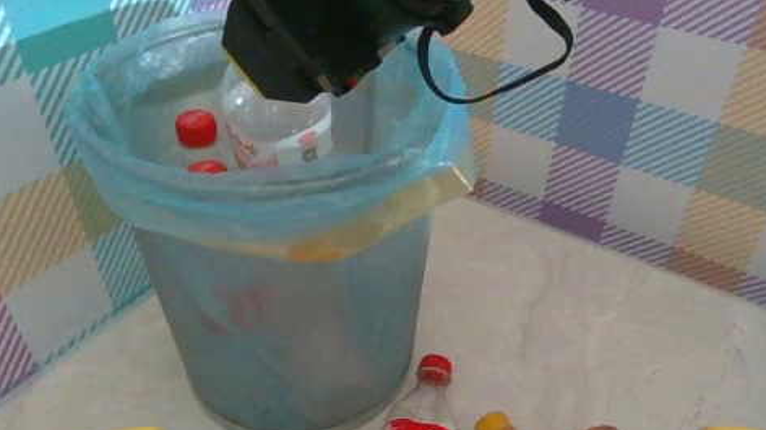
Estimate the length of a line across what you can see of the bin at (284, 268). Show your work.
Actual size ≈ 23.8 cm
Edge pixels: (150, 275), (467, 124)
Size in the image = √((467 − 150)² + (275 − 124)²) = 351 px
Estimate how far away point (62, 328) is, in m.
0.616
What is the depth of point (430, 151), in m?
0.388
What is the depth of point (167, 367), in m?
0.598
